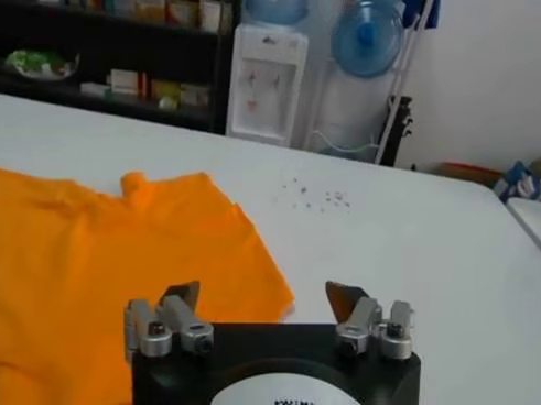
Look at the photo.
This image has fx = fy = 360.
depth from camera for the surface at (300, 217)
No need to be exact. ~0.5 metres
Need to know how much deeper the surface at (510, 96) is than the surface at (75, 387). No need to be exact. ~1.5 metres
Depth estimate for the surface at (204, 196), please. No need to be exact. ~0.5 metres
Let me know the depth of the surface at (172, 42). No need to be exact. ~1.8 metres
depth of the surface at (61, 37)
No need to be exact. ~1.8 metres
